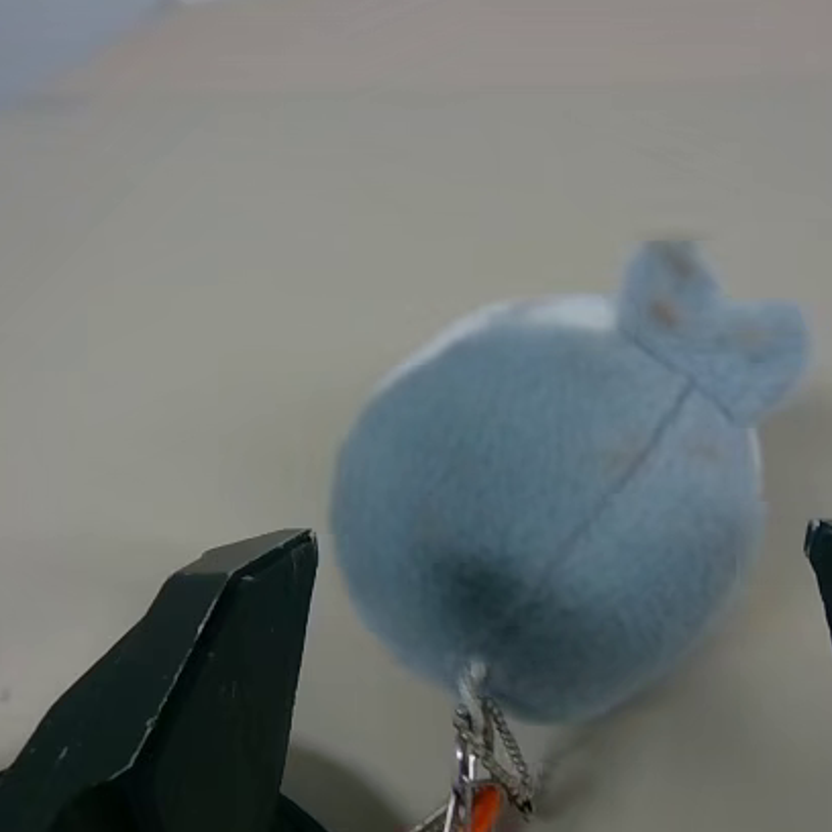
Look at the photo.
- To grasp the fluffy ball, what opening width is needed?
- About 70 mm
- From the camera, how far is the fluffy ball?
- About 123 mm
